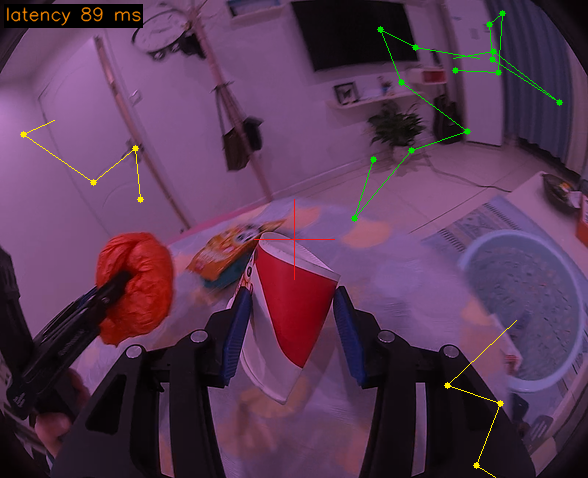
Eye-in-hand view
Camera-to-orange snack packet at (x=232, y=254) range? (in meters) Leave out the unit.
0.230

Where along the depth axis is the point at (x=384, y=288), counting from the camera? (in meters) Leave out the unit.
0.189

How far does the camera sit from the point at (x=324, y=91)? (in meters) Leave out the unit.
1.427

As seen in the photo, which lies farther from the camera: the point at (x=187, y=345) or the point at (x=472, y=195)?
point at (x=472, y=195)

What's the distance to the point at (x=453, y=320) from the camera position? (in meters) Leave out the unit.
0.142

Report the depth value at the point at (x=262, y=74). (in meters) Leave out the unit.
1.255

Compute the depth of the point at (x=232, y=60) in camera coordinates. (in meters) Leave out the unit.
1.140

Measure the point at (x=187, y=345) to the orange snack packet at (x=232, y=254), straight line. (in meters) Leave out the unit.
0.166

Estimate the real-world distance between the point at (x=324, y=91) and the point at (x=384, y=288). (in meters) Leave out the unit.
1.692

